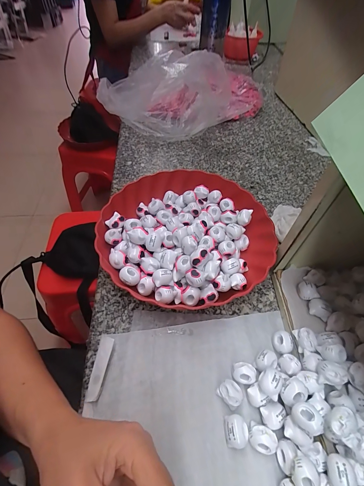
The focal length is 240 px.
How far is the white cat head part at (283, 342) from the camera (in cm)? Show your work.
Edge pixels: (282, 330), (282, 354)
Real span ~ 2.8 cm
Apparent span = 354 - 330 = 24 px
Depth = focal length * real span / apparent span = 240 * 2.8 / 24 = 28.0 cm
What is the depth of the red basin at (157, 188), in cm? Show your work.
Edge pixels: (95, 242), (278, 242)
Real span ~ 27.3 cm
Apparent span = 278 - 95 = 183 px
Depth = focal length * real span / apparent span = 240 * 27.3 / 183 = 35.8 cm
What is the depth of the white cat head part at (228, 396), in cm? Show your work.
Edge pixels: (221, 383), (240, 404)
Real span ~ 2.9 cm
Apparent span = sqrt((240 - 221)**2 + (404 - 383)**2) = 28 px
Depth = focal length * real span / apparent span = 240 * 2.9 / 28 = 24.9 cm
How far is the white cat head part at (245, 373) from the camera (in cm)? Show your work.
Edge pixels: (232, 373), (256, 373)
Real span ~ 2.7 cm
Apparent span = 256 - 232 = 24 px
Depth = focal length * real span / apparent span = 240 * 2.7 / 24 = 27.0 cm
